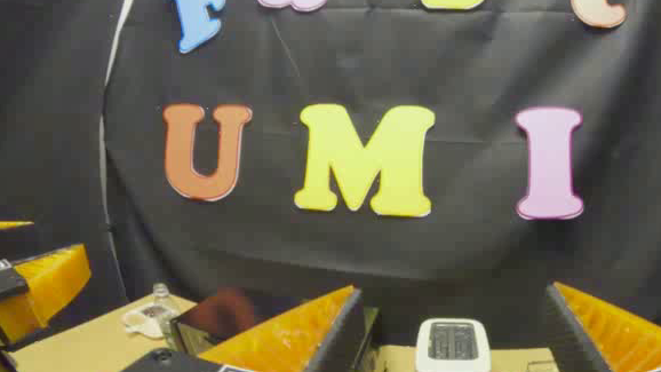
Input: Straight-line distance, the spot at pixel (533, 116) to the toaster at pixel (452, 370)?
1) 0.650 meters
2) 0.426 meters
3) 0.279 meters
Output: 1
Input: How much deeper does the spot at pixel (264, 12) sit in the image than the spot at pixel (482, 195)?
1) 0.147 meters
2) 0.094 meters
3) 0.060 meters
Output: 1
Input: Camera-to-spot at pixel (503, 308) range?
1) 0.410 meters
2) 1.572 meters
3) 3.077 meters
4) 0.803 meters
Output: 4
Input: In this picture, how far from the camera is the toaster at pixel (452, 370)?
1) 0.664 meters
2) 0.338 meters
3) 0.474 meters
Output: 3
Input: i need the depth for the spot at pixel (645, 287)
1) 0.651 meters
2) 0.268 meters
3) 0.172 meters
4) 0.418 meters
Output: 1
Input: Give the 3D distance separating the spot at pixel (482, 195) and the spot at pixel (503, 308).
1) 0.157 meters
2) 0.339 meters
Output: 2
